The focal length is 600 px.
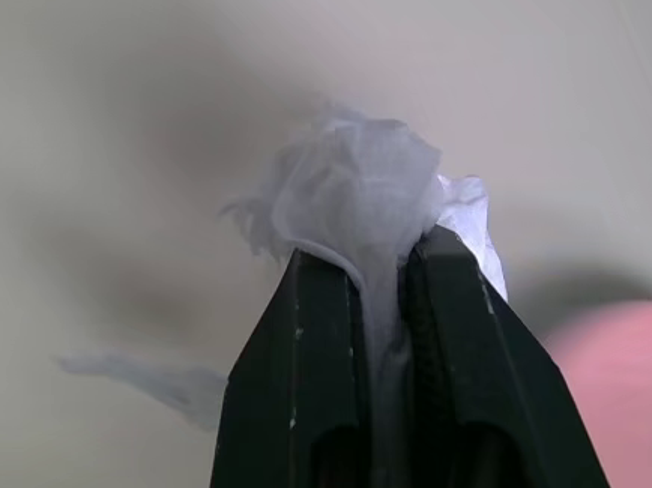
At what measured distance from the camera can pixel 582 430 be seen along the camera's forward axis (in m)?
0.06

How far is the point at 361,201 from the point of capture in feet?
0.27

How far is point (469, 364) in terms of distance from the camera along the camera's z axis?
0.208 ft

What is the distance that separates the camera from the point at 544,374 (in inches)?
2.60

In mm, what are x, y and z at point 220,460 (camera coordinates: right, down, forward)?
(-11, 22, 61)

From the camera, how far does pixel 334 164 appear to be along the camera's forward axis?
3.37 inches

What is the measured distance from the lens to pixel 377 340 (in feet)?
0.24

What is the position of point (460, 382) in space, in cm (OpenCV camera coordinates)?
(1.4, 1.4, 6.2)

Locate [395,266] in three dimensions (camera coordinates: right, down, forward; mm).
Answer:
(9, 3, 77)

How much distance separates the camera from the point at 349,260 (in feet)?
0.25

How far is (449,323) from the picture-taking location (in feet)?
0.22

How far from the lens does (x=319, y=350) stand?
0.06m
